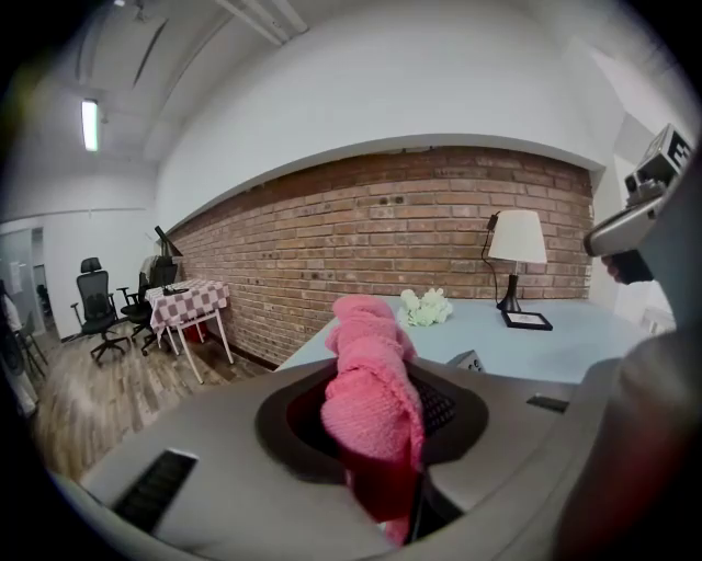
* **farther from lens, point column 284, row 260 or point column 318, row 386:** Point column 284, row 260.
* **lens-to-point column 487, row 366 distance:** 26.2 centimetres.
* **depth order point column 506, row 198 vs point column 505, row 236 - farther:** Point column 506, row 198.
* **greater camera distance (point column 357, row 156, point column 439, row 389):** Point column 357, row 156.
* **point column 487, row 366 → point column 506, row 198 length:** 68.4 centimetres.
